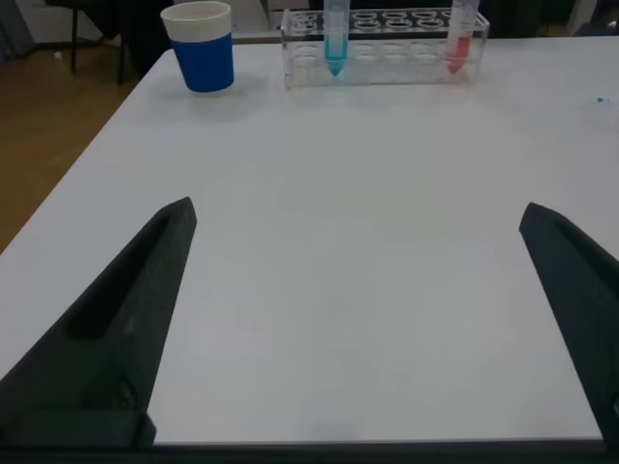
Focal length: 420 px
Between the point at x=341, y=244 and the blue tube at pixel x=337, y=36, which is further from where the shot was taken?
the blue tube at pixel x=337, y=36
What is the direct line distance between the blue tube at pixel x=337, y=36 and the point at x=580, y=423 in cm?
43.0 centimeters
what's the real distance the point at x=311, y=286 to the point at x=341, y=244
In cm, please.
4.6 centimeters
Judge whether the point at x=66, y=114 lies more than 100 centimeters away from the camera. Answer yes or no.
yes
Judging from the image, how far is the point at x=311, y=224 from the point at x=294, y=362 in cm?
12.0 centimeters
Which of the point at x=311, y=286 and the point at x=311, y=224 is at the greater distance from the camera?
the point at x=311, y=224
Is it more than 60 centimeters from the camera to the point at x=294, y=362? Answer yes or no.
no
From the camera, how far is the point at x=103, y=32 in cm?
246.8 centimeters
